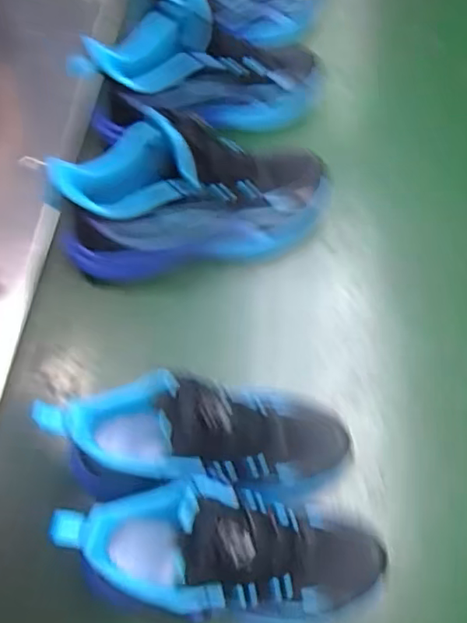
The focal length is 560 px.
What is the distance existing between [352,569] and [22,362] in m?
0.35

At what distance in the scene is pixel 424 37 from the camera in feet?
2.63

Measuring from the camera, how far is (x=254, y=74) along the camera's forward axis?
0.62m

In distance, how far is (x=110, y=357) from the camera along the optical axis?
1.857 feet

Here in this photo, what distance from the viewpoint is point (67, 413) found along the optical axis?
0.42m

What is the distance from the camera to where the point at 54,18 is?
779 millimetres

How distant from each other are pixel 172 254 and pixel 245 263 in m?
0.08

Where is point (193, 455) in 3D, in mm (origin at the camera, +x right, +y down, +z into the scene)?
(-28, 102, 410)

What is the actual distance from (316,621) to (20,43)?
0.82 meters

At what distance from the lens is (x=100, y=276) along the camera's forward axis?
565mm

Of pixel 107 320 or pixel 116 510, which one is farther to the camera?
pixel 107 320

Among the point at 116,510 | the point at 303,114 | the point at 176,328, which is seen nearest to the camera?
the point at 116,510

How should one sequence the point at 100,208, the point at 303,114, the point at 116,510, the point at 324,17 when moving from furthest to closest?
1. the point at 324,17
2. the point at 303,114
3. the point at 100,208
4. the point at 116,510

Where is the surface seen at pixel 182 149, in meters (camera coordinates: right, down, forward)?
(-0.044, -0.139, 0.480)

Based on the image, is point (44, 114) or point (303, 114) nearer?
point (303, 114)

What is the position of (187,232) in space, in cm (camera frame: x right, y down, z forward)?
(-4.5, -7.7, 54.9)

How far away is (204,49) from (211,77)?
0.03 meters

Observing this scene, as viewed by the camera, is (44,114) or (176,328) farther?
(44,114)

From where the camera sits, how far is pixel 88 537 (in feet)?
1.26

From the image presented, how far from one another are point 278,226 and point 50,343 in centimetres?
25.2

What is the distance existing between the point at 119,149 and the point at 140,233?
82 mm

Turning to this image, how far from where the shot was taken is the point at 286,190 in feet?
1.90

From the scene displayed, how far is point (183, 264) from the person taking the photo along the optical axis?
574mm
